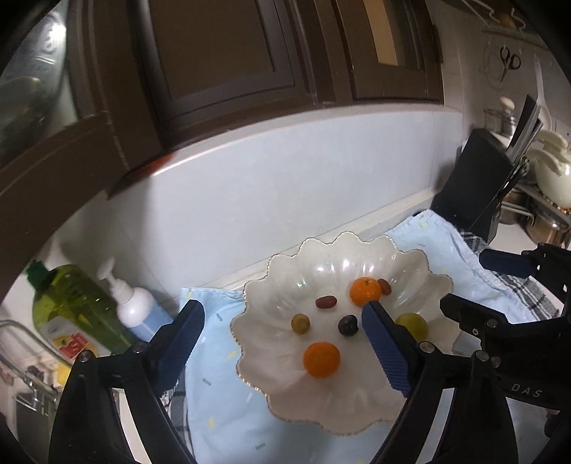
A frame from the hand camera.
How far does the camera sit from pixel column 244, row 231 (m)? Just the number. 0.307
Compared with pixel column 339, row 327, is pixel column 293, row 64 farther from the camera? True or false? True.
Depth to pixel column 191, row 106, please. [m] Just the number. 0.307
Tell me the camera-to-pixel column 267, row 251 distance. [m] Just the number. 0.342
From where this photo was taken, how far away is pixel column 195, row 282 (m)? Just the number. 0.318
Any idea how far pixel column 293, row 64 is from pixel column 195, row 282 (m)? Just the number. 0.436
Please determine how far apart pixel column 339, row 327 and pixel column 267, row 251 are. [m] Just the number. 0.158
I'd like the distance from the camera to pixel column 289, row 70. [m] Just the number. 0.328
